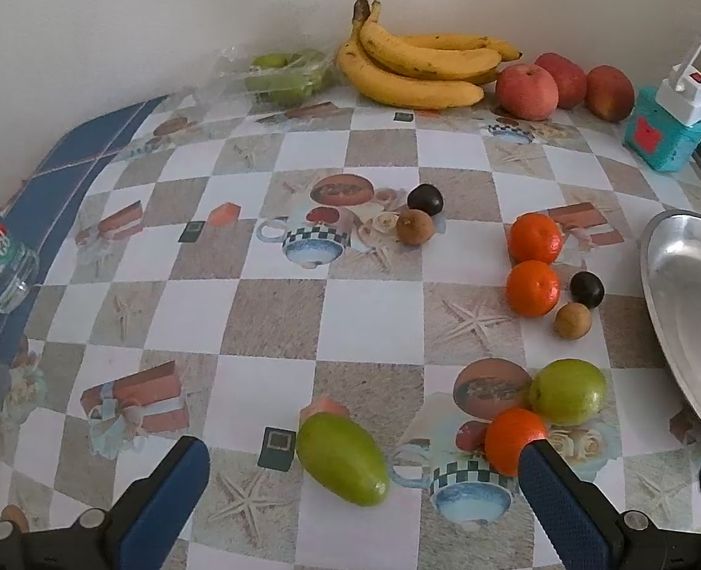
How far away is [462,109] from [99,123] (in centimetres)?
59.8

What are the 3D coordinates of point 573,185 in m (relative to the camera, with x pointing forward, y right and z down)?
(0.303, 0.211, -0.102)

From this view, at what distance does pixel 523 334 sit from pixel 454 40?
1.179 feet

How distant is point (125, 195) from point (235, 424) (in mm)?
296

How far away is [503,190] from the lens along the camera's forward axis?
301mm

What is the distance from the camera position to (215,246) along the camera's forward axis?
294mm

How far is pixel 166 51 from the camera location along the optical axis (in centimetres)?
46.1

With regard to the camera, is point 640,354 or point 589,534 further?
point 640,354

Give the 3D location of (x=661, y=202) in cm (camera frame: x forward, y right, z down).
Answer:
(29.0, 33.1, -10.3)

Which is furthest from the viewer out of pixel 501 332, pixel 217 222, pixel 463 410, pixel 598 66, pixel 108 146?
pixel 108 146

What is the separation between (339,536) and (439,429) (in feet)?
0.276

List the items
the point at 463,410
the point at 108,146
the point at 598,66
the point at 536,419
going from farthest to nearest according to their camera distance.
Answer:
the point at 108,146
the point at 598,66
the point at 463,410
the point at 536,419

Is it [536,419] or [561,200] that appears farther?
[561,200]

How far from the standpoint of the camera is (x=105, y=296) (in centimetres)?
27.9

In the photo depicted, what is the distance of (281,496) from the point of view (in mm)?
183

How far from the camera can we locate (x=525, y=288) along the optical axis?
21.6 centimetres

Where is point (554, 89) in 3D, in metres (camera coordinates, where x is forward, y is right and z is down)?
(0.333, 0.225, -0.229)

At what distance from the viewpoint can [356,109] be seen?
1.295ft

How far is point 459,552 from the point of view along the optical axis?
0.156 meters

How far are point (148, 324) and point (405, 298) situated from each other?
195mm

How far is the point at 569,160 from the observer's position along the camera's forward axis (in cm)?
32.4

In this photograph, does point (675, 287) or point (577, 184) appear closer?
point (675, 287)

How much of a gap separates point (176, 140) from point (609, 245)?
0.479 metres
